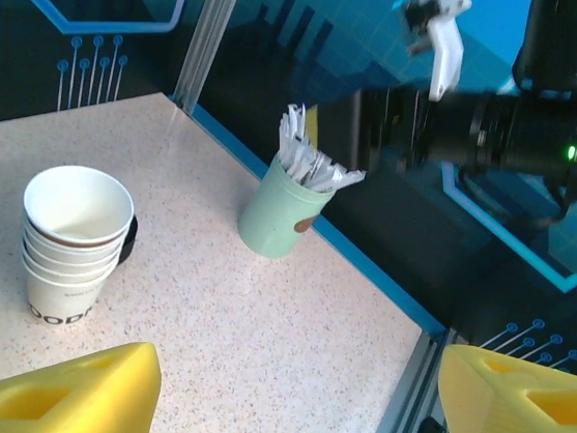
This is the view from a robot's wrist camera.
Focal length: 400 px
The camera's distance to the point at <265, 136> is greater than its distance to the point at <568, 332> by 7.2 inches.
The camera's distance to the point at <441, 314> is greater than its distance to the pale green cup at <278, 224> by 5.6 inches.
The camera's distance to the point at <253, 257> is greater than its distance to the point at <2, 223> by 6.1 inches.
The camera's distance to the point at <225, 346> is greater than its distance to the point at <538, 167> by 10.4 inches.
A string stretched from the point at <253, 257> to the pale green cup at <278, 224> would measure 3.0 inches.
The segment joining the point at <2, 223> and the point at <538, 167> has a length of 22.6 inches.
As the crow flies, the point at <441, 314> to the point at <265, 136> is 19.5 inches.
